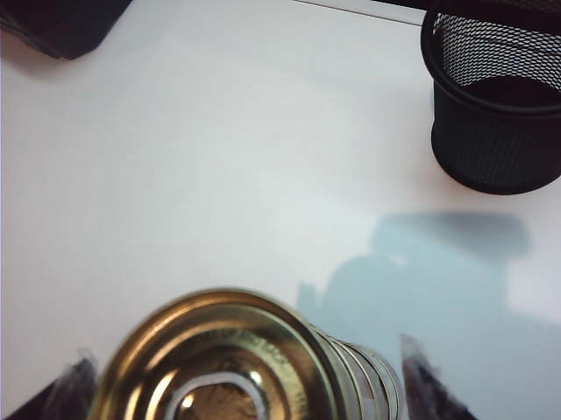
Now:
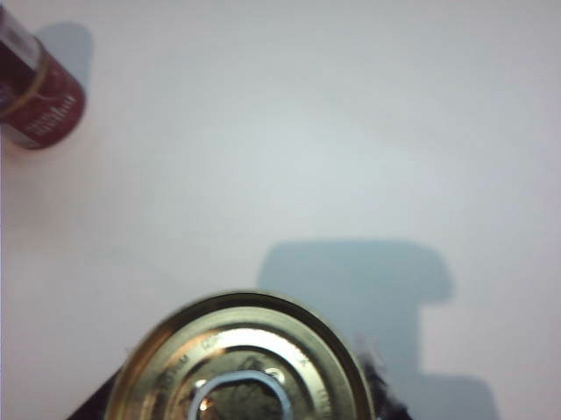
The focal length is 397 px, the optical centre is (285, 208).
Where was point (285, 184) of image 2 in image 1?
out of view
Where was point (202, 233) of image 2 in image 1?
out of view
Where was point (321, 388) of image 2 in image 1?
moved
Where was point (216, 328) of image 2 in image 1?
moved
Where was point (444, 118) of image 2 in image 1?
out of view
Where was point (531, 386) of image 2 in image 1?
out of view
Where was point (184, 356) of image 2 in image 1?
moved
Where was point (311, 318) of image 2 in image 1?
on the gripper
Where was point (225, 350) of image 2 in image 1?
moved
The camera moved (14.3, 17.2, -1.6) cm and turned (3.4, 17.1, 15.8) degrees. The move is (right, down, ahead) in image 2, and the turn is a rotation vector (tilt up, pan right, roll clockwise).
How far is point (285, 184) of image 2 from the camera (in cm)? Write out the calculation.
Same point in image 1: out of view, so can't triangulate
Depth ≈ 20.9 cm
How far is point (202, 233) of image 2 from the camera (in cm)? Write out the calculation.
Same point in image 1: out of view, so can't triangulate
Depth ≈ 20.7 cm
